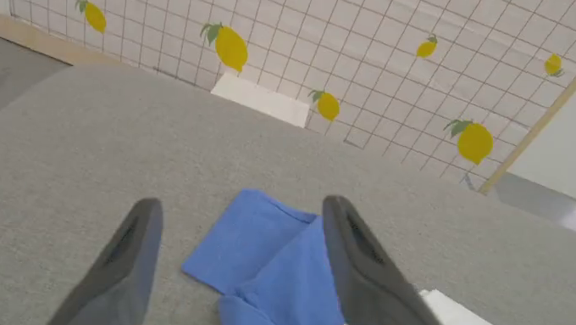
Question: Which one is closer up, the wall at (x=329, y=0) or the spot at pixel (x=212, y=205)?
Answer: the spot at pixel (x=212, y=205)

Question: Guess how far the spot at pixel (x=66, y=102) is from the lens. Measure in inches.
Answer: 15.2 inches

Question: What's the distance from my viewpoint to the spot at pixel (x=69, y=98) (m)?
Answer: 0.393 metres

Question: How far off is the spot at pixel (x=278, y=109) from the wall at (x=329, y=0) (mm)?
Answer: 247 millimetres

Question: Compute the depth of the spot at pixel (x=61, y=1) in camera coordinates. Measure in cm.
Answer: 95.8 centimetres

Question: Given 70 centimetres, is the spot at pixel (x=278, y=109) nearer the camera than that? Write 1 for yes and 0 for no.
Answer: 0

